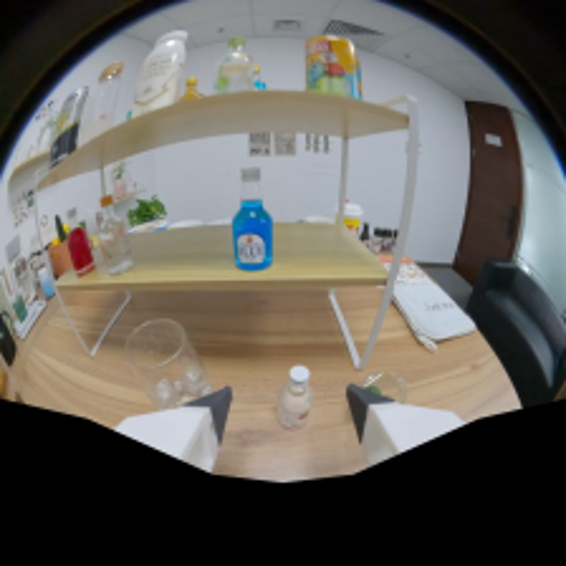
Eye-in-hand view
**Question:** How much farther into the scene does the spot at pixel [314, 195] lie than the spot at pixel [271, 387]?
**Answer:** 1603 millimetres

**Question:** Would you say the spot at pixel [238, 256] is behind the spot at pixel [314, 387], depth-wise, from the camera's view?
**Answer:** no

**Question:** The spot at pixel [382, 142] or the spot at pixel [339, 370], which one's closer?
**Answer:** the spot at pixel [339, 370]

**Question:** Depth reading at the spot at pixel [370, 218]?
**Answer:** 2004 millimetres

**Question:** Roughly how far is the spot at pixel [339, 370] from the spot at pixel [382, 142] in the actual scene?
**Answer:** 2141 millimetres

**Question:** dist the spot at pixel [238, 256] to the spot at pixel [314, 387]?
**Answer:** 199 millimetres

